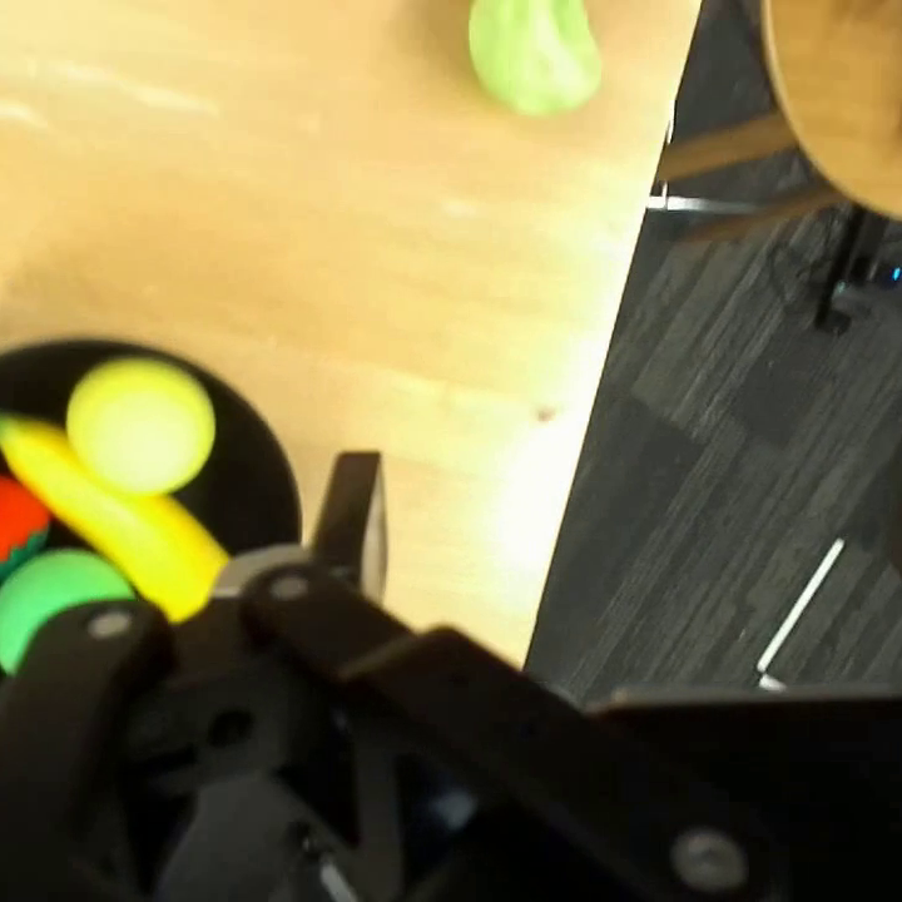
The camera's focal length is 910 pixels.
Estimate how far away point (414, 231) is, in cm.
45.8
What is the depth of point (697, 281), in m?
1.413
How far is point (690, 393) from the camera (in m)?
1.444
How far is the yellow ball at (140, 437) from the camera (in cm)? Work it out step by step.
Physical size ≈ 5.8 cm
Endpoints: (140, 358), (140, 494)
Apparent size = 494 - 358 = 136 px
Distance = focal length × physical size / apparent size = 910 × 5.8 / 136 = 38.8 cm
